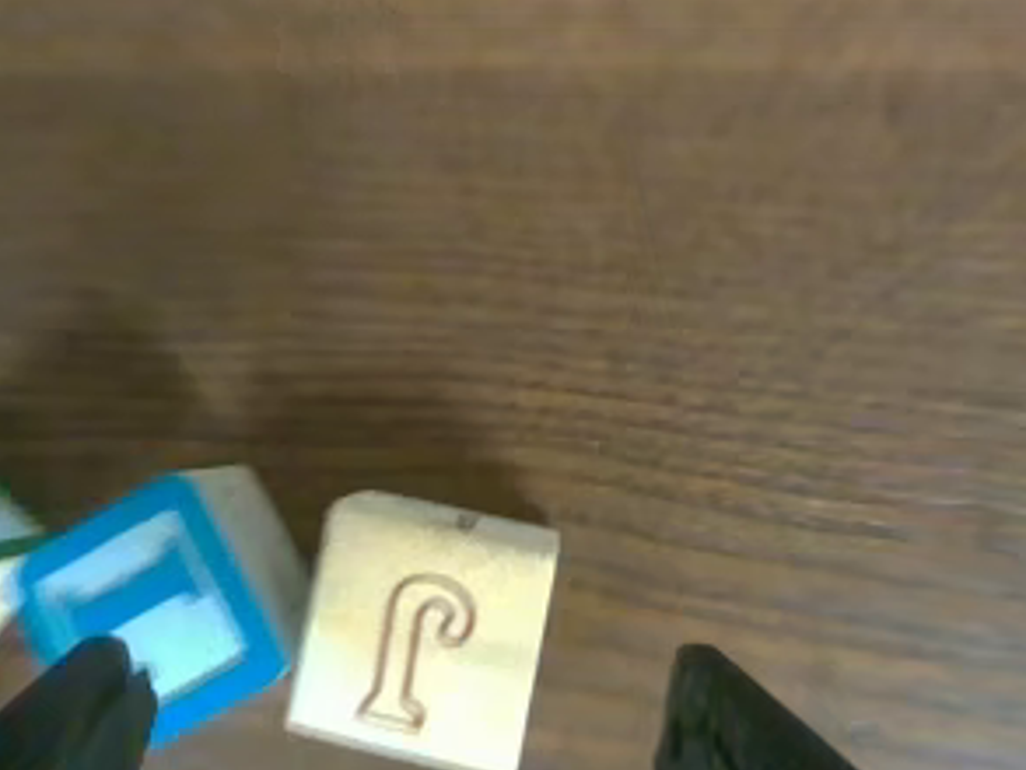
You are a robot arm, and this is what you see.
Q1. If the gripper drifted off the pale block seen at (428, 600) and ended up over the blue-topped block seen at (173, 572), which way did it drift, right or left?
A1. left

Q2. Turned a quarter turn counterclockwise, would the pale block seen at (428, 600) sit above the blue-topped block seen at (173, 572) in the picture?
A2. yes

